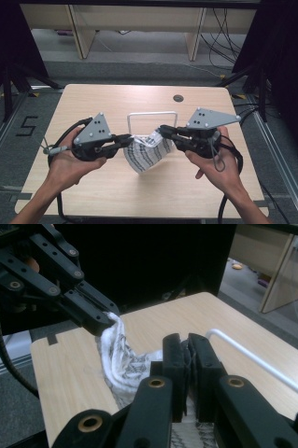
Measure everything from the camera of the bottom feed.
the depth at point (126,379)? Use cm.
10.2cm
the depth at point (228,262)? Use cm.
262.2cm
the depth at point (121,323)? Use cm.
15.3cm
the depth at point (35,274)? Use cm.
14.6cm
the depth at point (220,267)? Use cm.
144.5cm
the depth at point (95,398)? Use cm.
40.7cm
